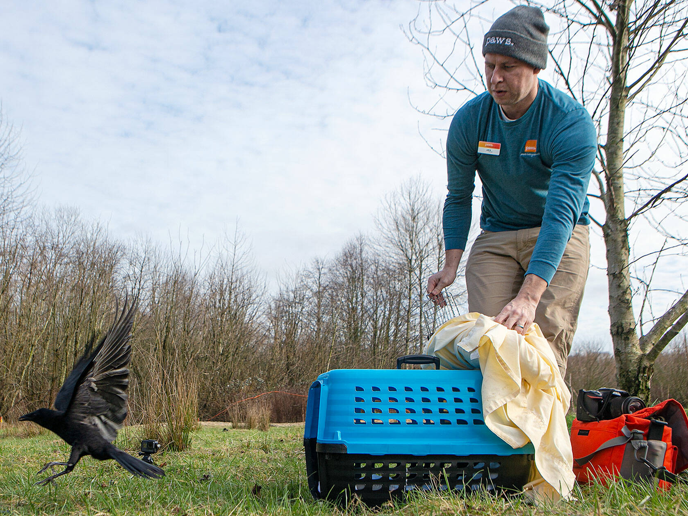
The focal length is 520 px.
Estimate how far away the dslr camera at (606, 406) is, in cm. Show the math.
Edges: (576, 408), (644, 403)
Physical span ≈ 33.1 cm
Span in pixels = sqrt((644 - 576)^2 + (408 - 403)^2) = 68 px
Depth = focal length * physical span / span in pixels = 520 * 33.1 / 68 = 253.1 cm
